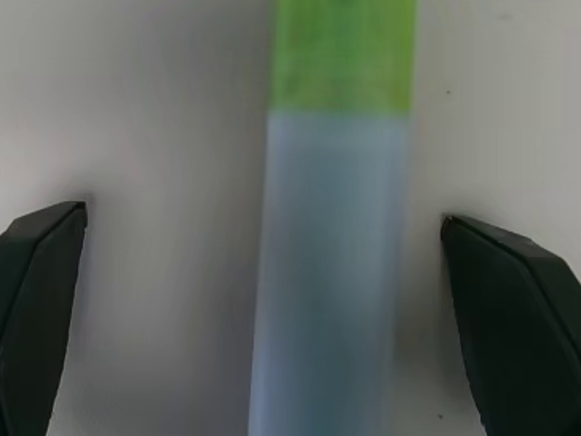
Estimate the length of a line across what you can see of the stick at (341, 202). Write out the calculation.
Physical size ≈ 2.5 cm
Edge pixels: (264, 197), (404, 206)
Size in pixels = √((404 - 264)² + (206 - 197)²) = 140 px
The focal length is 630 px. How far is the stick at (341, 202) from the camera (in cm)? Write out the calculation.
Depth = focal length × physical size / size in pixels = 630 × 2.5 / 140 = 11.2 cm
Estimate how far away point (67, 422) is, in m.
0.123
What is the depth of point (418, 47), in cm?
11.5
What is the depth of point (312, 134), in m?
0.109
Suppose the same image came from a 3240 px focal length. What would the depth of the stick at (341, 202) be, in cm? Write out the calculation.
Depth = focal length × physical size / size in pixels = 3240 × 2.5 / 140 = 57.9 cm
